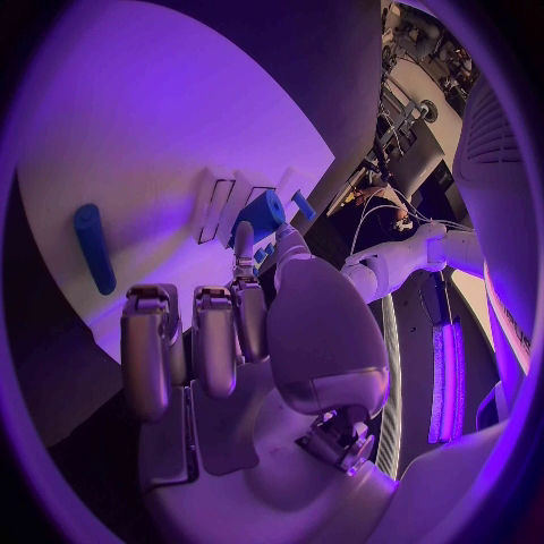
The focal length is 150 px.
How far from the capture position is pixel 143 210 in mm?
73

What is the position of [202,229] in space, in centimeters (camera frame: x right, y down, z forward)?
(-5.5, -2.8, 11.8)

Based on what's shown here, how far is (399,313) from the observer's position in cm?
211.1

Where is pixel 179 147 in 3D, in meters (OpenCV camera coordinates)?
(-0.050, -0.056, 0.067)

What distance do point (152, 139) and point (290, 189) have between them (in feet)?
0.615

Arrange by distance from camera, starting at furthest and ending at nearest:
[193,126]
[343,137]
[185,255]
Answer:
[343,137] → [185,255] → [193,126]

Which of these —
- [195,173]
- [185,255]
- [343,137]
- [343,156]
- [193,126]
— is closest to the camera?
[193,126]

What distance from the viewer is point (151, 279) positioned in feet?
0.395

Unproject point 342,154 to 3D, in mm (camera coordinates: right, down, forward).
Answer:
(176, -221, 292)

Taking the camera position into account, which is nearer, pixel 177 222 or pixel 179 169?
pixel 179 169

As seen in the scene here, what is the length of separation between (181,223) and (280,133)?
0.108 metres

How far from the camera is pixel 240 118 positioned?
0.266ft

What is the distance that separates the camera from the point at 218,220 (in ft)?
0.411

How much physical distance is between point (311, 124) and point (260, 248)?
0.638ft

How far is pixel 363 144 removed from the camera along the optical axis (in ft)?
1.153

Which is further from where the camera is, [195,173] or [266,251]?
[266,251]

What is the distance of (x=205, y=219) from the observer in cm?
11.3

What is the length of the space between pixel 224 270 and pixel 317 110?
0.231 meters

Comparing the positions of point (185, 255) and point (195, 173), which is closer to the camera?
point (195, 173)

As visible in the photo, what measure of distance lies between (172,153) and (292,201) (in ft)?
0.697

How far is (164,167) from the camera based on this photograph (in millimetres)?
68

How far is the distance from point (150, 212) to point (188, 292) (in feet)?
0.476

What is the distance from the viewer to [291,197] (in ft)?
0.762
